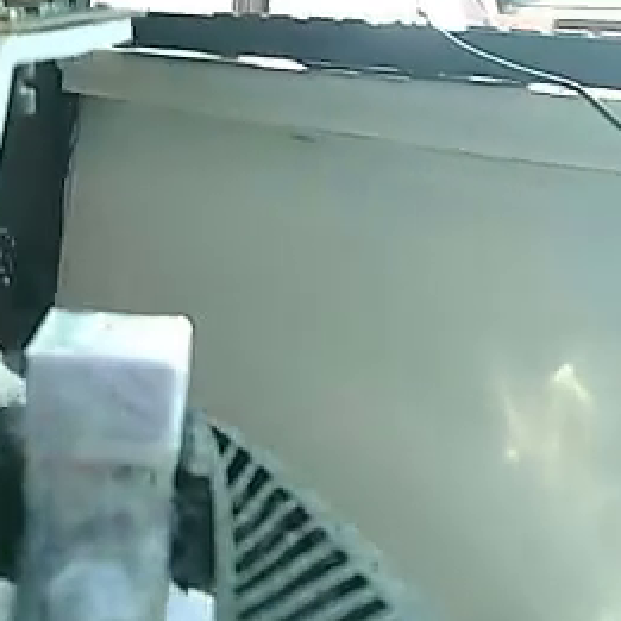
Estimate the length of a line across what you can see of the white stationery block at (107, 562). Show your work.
Real size ≈ 1.6 cm
Opposite edges: (20, 555), (169, 567)
Apparent size = sqrt((169 - 20)^2 + (567 - 555)^2) = 149 px
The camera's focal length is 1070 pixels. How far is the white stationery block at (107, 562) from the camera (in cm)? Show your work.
Depth = focal length * real size / apparent size = 1070 * 1.6 / 149 = 11.5 cm
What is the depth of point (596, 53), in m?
0.437
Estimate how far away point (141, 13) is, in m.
0.627
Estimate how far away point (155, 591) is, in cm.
11.7
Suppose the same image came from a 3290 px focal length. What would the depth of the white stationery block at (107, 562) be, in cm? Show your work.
Depth = focal length * real size / apparent size = 3290 * 1.6 / 149 = 35.3 cm
